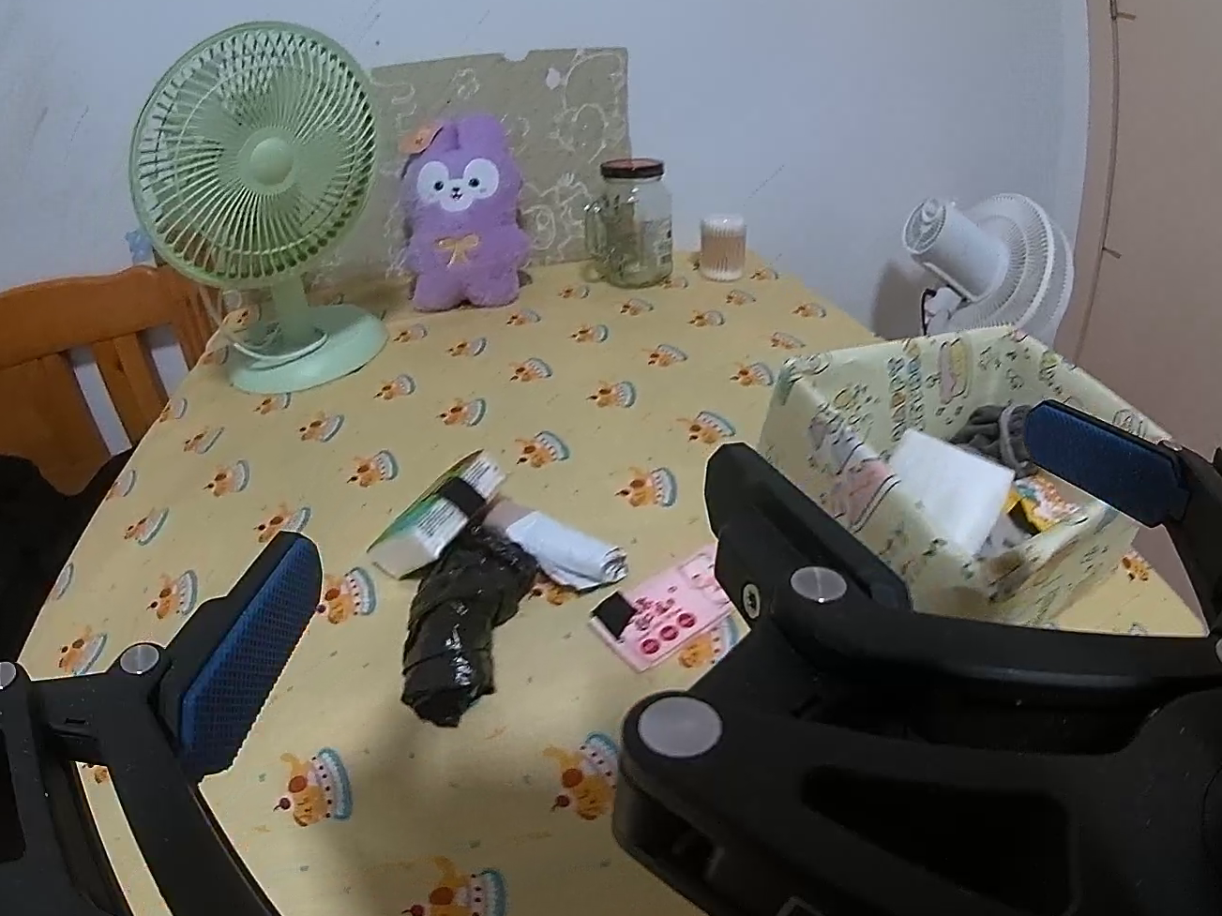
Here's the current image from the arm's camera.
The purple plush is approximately 12.5 cm in width.
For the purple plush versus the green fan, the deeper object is the purple plush.
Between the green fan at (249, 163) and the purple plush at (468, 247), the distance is 27.9 cm.
